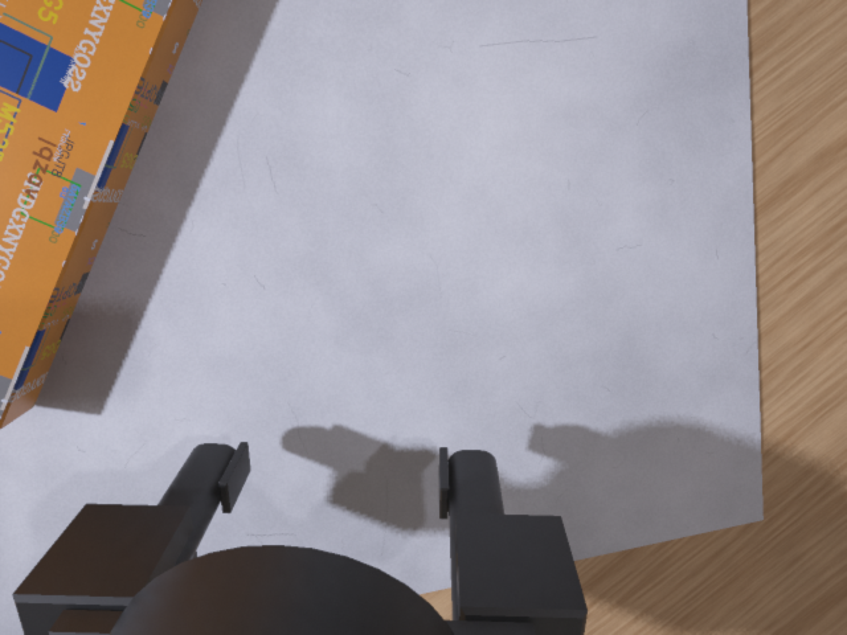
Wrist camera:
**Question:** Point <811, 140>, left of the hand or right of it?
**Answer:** right

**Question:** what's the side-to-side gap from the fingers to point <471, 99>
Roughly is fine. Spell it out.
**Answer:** four centimetres to the right

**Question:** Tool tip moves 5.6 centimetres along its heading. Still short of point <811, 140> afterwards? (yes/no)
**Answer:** yes

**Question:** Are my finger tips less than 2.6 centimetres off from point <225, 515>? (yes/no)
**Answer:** no

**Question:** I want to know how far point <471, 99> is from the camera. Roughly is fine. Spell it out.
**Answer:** nineteen centimetres

